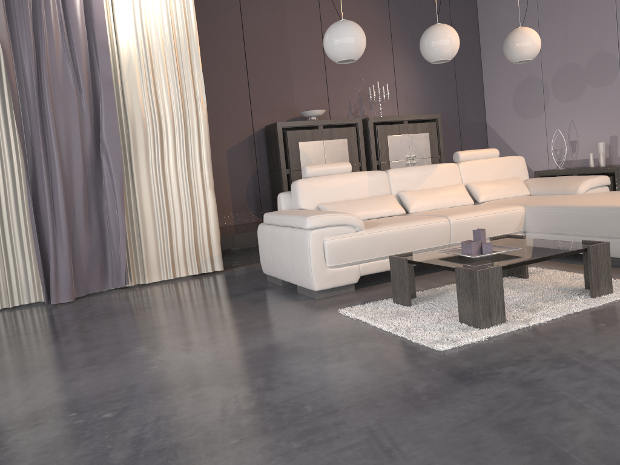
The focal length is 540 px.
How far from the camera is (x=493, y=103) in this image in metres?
7.41

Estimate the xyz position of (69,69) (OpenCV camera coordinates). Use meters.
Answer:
(-1.82, -1.03, 4.06)

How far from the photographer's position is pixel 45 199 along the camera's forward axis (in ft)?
13.1

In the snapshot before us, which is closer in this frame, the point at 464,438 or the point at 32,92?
the point at 464,438

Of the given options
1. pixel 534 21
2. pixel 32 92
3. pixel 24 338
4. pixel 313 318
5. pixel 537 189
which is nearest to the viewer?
pixel 313 318

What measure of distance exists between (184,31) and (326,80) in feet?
7.53

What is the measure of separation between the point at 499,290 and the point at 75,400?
6.10ft

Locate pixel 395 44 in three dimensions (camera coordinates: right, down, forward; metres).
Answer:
(1.09, -2.08, 6.89)

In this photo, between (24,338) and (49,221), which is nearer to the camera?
(24,338)

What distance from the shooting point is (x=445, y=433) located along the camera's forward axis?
1557 millimetres

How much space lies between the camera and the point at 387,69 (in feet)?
22.5

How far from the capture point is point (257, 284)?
404 centimetres

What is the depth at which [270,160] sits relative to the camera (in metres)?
6.06

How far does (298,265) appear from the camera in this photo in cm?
345

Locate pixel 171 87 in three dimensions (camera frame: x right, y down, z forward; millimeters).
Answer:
(-1177, -1003, 4541)

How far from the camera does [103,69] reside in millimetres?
4168

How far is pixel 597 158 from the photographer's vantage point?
6.09 meters

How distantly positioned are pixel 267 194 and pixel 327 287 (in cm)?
295

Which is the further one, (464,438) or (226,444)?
(226,444)

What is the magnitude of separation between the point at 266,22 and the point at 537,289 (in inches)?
173

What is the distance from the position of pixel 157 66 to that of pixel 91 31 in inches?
22.0

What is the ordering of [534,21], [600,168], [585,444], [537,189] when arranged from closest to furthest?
[585,444] < [537,189] < [600,168] < [534,21]

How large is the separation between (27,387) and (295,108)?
4572 millimetres
